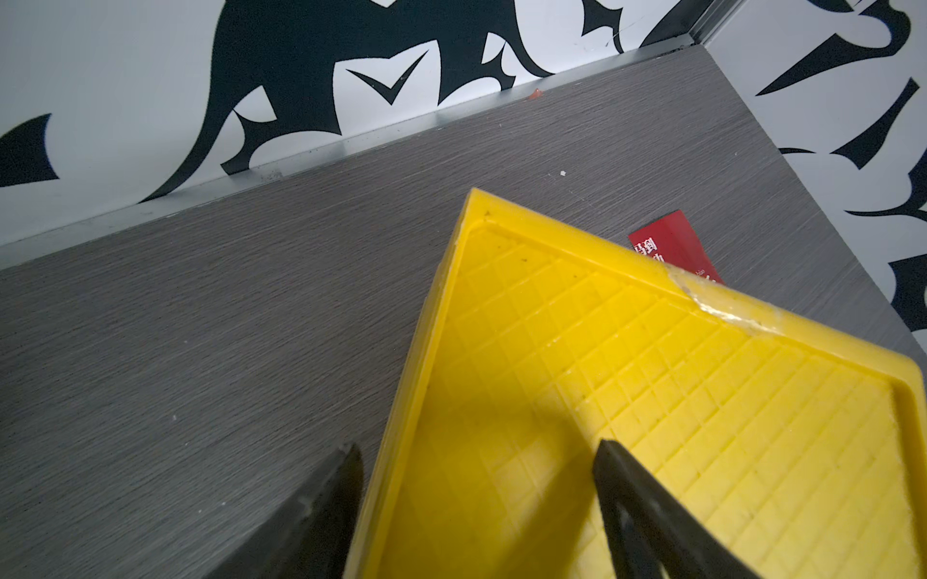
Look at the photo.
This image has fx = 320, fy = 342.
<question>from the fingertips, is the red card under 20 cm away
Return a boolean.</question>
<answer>False</answer>
